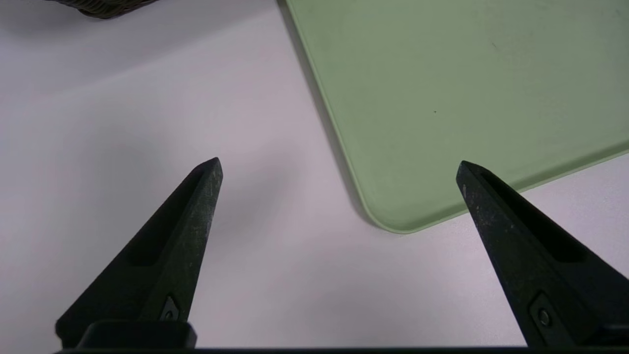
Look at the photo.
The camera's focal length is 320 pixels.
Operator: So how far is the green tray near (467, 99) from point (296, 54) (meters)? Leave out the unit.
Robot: 0.153
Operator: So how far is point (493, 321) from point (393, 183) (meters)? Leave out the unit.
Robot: 0.141
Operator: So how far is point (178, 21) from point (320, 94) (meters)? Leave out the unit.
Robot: 0.144
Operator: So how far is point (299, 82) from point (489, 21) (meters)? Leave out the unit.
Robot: 0.175
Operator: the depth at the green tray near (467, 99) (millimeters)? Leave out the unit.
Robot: 272
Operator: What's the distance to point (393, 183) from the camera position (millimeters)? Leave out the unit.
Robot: 268
